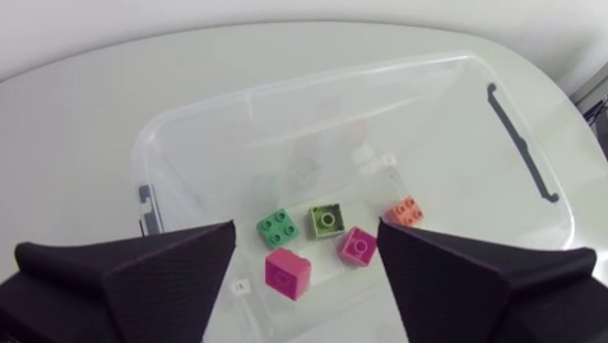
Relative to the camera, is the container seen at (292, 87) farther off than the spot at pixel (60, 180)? No.
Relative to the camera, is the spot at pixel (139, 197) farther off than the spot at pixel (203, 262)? Yes.
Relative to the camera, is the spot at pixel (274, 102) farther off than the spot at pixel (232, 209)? No.
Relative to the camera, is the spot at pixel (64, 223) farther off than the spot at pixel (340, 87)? Yes.
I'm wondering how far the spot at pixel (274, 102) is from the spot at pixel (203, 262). ~110 mm
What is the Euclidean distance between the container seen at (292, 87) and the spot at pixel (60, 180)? About 329 mm, straight-line.
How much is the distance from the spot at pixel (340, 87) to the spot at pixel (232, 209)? That's roughly 148 mm.
